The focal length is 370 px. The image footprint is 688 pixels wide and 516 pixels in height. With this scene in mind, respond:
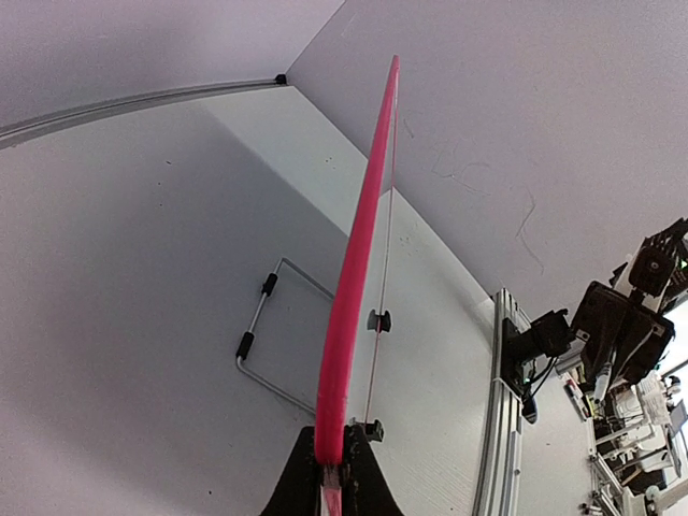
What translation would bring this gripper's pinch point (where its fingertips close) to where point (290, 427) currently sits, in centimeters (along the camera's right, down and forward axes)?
(-4.2, 11.5, 22.5)

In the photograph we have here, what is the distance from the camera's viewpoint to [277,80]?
0.808 m

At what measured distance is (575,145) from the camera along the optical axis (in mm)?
638

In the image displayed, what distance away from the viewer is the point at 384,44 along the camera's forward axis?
0.713m

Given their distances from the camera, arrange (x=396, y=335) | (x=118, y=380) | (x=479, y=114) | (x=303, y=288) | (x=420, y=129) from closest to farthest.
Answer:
(x=118, y=380), (x=303, y=288), (x=396, y=335), (x=479, y=114), (x=420, y=129)

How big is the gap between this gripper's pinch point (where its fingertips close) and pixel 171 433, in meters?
0.219

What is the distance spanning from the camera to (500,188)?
74.5 centimetres

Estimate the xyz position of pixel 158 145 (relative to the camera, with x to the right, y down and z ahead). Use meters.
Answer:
(-0.222, -0.133, 0.412)

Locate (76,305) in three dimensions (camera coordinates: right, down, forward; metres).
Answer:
(-0.213, 0.045, 0.248)

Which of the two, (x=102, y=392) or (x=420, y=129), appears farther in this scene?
(x=420, y=129)

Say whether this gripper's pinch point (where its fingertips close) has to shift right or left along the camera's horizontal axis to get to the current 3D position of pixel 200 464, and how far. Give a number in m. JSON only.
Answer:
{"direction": "left", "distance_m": 0.107}

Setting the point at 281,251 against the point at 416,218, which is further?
the point at 416,218

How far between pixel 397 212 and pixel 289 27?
1.448ft

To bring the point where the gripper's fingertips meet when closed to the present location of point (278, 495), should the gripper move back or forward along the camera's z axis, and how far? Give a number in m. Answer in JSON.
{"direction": "back", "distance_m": 0.033}

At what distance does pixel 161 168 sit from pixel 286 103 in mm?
385

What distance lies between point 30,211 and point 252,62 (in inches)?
21.04

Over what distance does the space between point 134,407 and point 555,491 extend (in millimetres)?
760

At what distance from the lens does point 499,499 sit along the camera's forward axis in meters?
0.418

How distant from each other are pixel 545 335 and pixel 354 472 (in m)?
0.696

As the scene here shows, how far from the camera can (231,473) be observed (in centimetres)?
25.6

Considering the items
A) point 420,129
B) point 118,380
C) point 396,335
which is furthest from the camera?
point 420,129

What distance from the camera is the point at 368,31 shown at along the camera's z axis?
0.711 m

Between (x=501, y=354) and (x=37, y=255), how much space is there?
76.2 centimetres

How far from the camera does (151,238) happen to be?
1.099 feet

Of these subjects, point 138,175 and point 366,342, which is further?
point 366,342

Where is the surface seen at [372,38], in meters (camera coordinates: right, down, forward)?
(0.083, -0.473, 0.714)

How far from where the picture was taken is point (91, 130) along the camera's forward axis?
0.350 m
